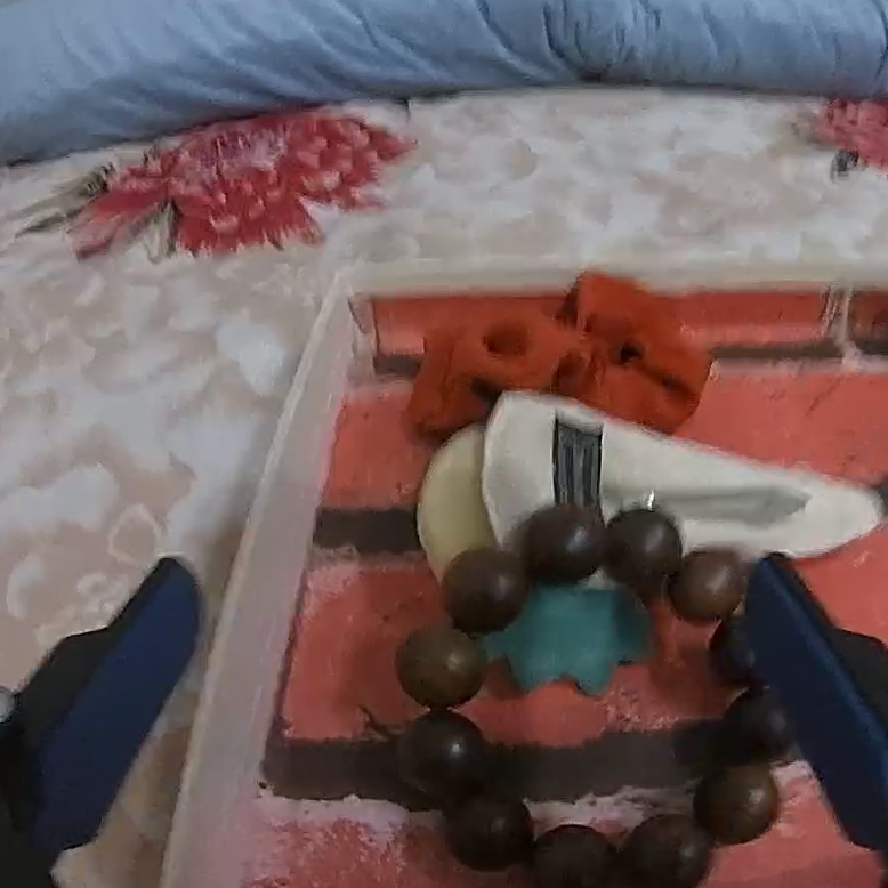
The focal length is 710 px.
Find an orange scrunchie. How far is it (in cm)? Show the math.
Position in the image: (636, 342)
Endpoints: (425, 354), (702, 350)
Apparent size = sqrt((702 - 425)^2 + (354 - 350)^2) = 277 px
Real size ≈ 9.1 cm
Depth = focal length * real size / apparent size = 710 * 9.1 / 277 = 23.3 cm
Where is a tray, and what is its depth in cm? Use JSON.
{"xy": [299, 869], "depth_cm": 12.4}
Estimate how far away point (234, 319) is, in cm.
31.1
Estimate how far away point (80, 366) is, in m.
0.288
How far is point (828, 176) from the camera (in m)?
0.416
